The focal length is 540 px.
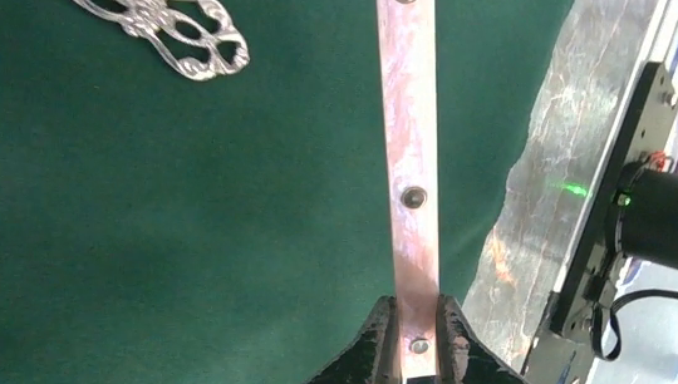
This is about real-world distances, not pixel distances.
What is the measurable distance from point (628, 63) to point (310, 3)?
0.25 meters

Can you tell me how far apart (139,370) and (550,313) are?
26.1cm

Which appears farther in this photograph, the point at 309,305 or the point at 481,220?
the point at 481,220

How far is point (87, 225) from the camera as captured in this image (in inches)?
5.38

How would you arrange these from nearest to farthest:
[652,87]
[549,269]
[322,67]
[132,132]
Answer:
[132,132] < [322,67] < [549,269] < [652,87]

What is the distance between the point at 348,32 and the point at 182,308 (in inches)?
3.78

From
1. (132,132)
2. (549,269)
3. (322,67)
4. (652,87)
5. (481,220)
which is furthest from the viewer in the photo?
(652,87)

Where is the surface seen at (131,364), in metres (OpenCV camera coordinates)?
(-0.054, 0.046, 0.150)

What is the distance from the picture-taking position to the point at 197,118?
0.488 ft

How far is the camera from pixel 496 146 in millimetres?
244

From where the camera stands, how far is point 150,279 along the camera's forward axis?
14.9 cm

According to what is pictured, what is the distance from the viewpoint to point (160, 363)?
155 mm

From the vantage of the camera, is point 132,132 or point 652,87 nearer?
point 132,132

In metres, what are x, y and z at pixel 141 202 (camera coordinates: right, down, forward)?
(-0.048, 0.003, 0.144)

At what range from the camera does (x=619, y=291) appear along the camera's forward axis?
1.321 feet

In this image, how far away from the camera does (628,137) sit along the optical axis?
0.34 m

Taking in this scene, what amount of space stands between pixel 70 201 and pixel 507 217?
0.657ft

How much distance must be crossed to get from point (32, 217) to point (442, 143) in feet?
0.46

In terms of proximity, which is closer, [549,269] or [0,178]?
[0,178]

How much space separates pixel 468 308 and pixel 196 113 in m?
0.17

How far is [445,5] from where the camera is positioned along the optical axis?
200 mm

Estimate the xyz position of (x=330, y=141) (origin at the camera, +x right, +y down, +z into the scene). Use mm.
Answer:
(-2, -16, 179)

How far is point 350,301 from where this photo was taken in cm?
20.1
